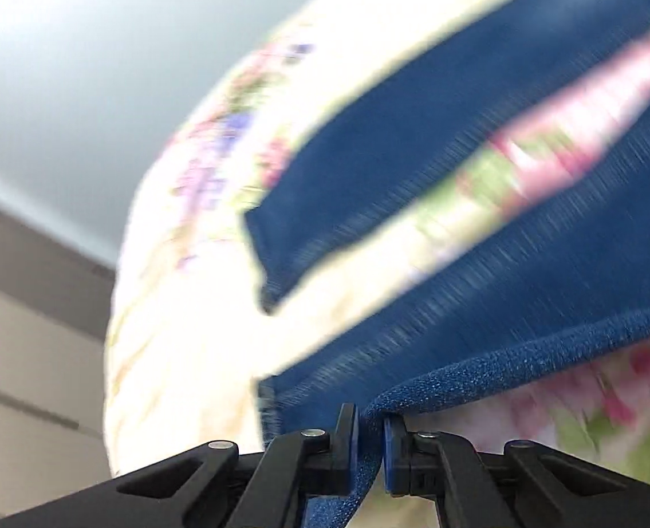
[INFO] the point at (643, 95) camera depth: 21.9 centimetres
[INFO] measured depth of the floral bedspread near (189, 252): 55.4 centimetres
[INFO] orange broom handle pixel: Not in view
